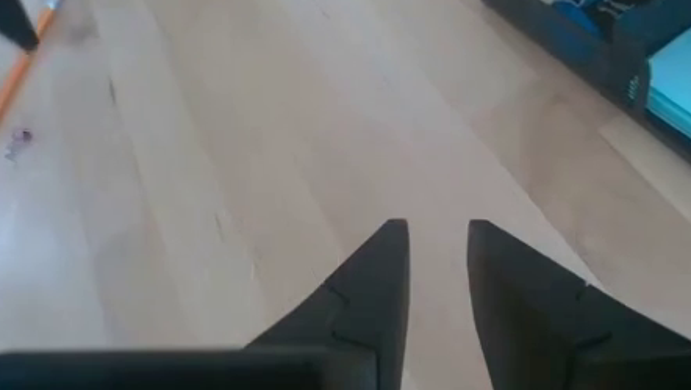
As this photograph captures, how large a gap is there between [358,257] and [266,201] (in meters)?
0.218

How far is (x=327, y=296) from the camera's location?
0.234ft

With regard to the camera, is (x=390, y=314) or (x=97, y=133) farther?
(x=97, y=133)

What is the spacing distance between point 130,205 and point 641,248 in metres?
0.294

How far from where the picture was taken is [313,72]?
0.324 metres

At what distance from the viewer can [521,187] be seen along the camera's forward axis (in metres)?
0.241

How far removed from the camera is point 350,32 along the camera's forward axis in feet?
1.070

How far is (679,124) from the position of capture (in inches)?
8.40

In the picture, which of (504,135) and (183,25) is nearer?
(504,135)

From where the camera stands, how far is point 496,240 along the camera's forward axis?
0.296ft

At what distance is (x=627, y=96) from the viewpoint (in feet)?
0.730

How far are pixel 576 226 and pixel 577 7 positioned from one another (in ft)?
0.405

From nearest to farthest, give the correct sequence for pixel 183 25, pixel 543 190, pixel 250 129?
pixel 543 190
pixel 250 129
pixel 183 25

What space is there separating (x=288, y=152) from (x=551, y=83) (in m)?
0.154

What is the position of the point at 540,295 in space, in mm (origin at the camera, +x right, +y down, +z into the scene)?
(27, 14, 69)

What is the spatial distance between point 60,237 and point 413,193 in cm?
23.9

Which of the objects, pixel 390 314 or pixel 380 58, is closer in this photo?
pixel 390 314

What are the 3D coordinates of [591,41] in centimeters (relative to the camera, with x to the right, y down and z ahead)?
(11.4, -7.1, 21.9)

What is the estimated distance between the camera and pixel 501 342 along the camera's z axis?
83 mm

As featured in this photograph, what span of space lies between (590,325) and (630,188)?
19.0 cm

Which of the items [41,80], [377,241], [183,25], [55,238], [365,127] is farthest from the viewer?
[41,80]

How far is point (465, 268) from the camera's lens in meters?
0.237

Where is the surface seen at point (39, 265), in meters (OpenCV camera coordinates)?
(-0.194, 0.044, 0.348)
